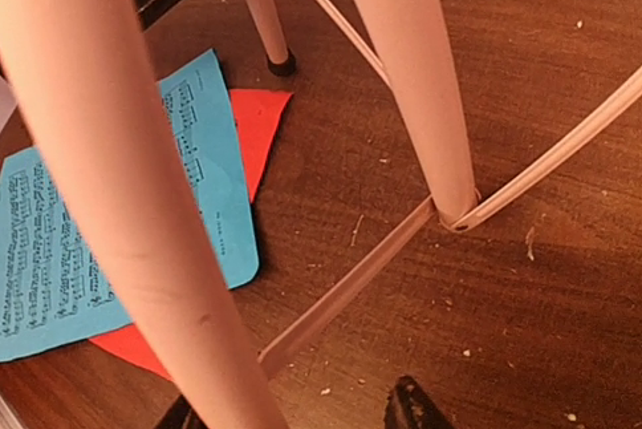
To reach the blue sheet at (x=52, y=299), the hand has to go left.
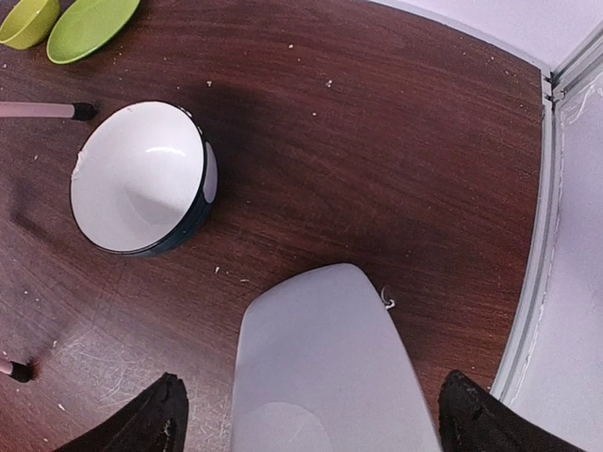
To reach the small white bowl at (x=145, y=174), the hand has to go left.
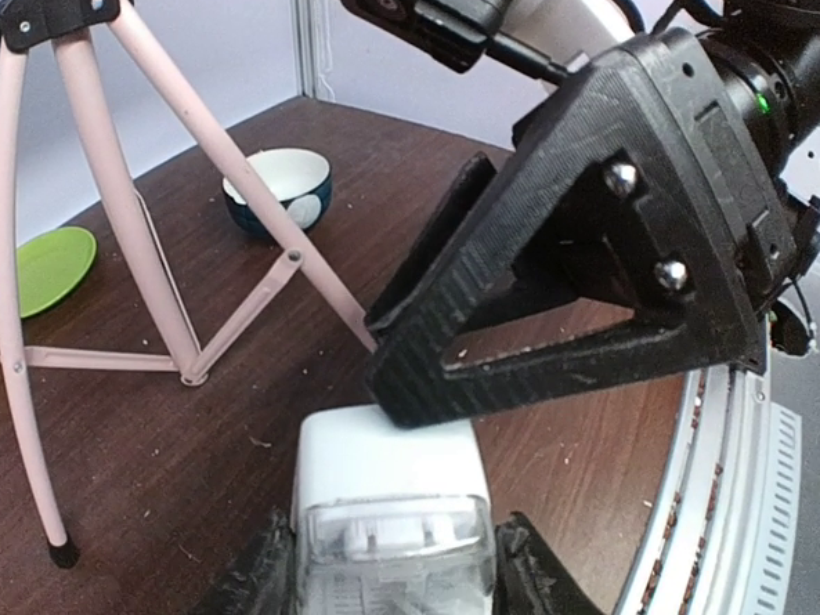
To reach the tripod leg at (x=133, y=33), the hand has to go left.
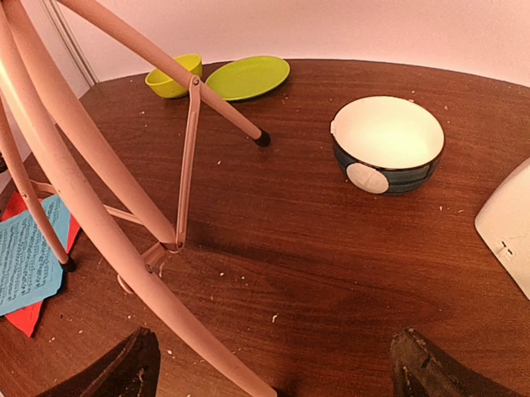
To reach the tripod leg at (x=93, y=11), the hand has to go left.
